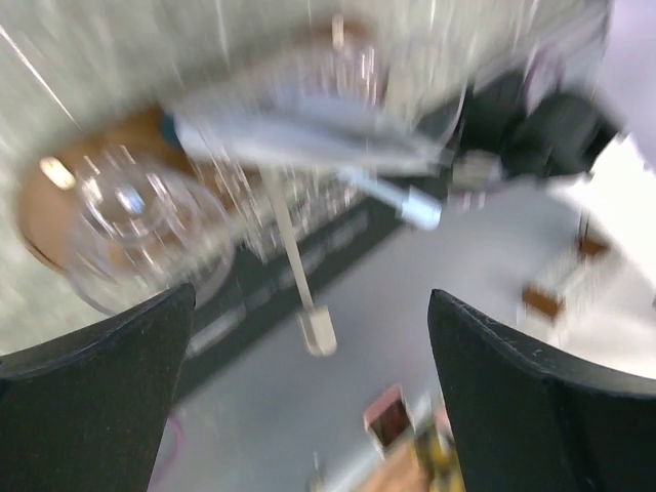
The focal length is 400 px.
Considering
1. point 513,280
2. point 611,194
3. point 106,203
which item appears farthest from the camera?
point 513,280

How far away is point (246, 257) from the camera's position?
380mm

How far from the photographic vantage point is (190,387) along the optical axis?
15.88 inches

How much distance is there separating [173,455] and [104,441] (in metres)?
0.403

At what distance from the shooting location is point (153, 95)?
28.0 centimetres

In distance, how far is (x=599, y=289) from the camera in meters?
0.771

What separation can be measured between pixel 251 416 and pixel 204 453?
0.212 feet

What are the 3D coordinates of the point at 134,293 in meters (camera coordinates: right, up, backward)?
(-0.159, -0.037, -0.330)

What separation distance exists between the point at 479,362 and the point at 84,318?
320mm

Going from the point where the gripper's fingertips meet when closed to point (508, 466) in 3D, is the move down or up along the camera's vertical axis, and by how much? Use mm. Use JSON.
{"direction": "down", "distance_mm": 28}

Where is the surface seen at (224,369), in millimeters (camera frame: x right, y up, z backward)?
(-107, -127, -420)

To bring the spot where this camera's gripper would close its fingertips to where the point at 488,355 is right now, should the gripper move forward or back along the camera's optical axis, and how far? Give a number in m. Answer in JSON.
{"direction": "back", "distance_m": 0.056}

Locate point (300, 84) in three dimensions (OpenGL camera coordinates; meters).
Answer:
(-0.014, 0.090, -0.220)

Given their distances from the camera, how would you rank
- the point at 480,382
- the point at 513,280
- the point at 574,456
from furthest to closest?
the point at 513,280, the point at 480,382, the point at 574,456

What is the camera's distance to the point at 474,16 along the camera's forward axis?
41.7 cm

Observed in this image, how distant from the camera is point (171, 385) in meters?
0.127

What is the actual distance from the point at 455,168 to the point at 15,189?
1.433 ft

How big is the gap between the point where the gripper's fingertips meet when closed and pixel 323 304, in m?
0.319

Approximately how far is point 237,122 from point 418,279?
1.281ft

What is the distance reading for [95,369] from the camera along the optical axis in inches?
3.38

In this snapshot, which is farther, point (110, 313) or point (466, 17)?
point (466, 17)

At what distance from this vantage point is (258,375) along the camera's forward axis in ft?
1.485

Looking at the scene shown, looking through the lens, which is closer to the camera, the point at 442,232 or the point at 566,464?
the point at 566,464

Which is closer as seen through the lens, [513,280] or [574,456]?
[574,456]

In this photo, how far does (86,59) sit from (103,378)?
242 mm

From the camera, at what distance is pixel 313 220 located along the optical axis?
15.30 inches

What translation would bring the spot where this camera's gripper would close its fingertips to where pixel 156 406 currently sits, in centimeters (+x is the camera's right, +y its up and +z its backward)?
(-4.4, -2.8, 3.3)
